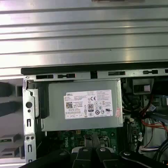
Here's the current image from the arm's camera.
Between the spot at pixel (107, 84) and the spot at pixel (140, 7), the greater distance from the camera belongs to the spot at pixel (140, 7).
The camera sees the power supply box near (83, 105) at a depth of 222 mm.
Looking at the spot at pixel (103, 99) and the spot at pixel (62, 7), the camera sits closer to the spot at pixel (103, 99).
Seen from the camera, the spot at pixel (136, 59) lies at a depth of 389 mm.
The range from the camera to the spot at pixel (101, 65) is 214 mm.
From the viewpoint of this photo, the spot at pixel (38, 85) is 211 mm away.
